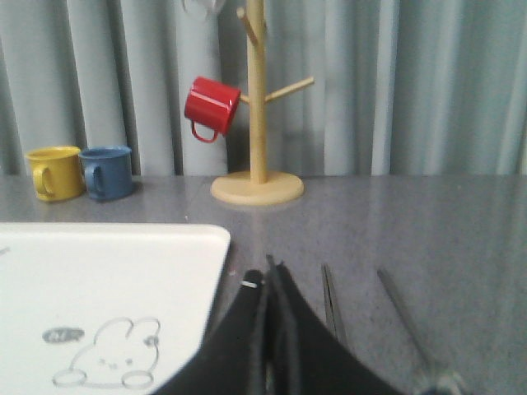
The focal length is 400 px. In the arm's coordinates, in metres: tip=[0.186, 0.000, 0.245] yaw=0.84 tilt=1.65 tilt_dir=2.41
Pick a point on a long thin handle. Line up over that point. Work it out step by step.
Long thin handle: at (401, 308)
Going straight down, the gripper lands: below the picture
Offset right in the picture ≈ 0.109 m
Offset up in the picture ≈ 0.199 m
Picture right, in the arm's axes = (cos(yaw), sin(yaw)) = (cos(0.84), sin(0.84)) = (0.667, 0.745)
Picture up, in the arm's axes = (-sin(yaw), cos(yaw)) = (-0.745, 0.667)
Move = offset right · picture right + offset up · picture up = 0.109 · (0.667, 0.745) + 0.199 · (-0.745, 0.667) = (-0.076, 0.214) m
Goal = tip + move = (0.186, 0.000) + (-0.076, 0.214) = (0.110, 0.214) m
Length of the move = √((-0.076)² + 0.214²) = 0.227 m
Lined up to begin with (within 0.02 m)? 0.227 ≥ 0.02, so no
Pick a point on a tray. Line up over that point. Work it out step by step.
Tray: at (106, 280)
Going straight down, the gripper lands: below the picture
Offset right in the picture ≈ -0.157 m
Offset up in the picture ≈ 0.245 m
Picture right, in the arm's axes = (cos(yaw), sin(yaw)) = (cos(0.84), sin(0.84)) = (0.667, 0.745)
Picture up, in the arm's axes = (-sin(yaw), cos(yaw)) = (-0.745, 0.667)
Move = offset right · picture right + offset up · picture up = -0.157 · (0.667, 0.745) + 0.245 · (-0.745, 0.667) = (-0.287, 0.046) m
Goal = tip + move = (0.186, 0.000) + (-0.287, 0.046) = (-0.101, 0.046) m
Length of the move = √((-0.287)² + 0.046²) = 0.291 m
Lined up to begin with (within 0.02 m)? 0.291 ≥ 0.02, so no
